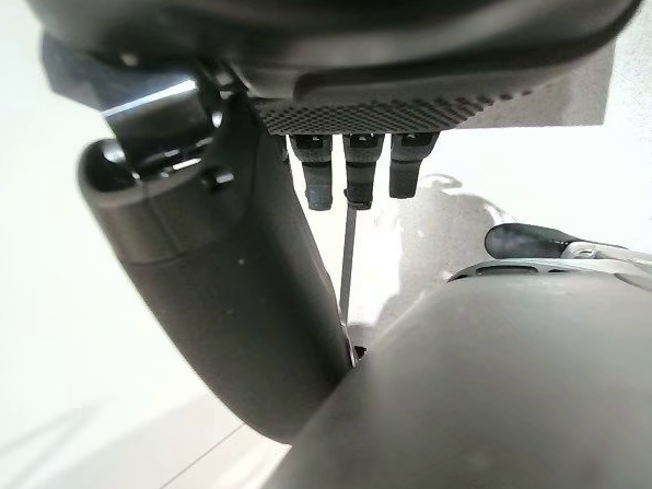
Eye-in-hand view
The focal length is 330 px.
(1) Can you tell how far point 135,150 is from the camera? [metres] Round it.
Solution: 0.05 metres
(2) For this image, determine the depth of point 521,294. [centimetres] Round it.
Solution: 11 centimetres
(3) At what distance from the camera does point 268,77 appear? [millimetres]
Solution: 59 millimetres
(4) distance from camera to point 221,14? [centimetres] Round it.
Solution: 5 centimetres
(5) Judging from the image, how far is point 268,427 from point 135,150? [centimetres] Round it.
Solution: 6 centimetres
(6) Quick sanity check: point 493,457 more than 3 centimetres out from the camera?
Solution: Yep
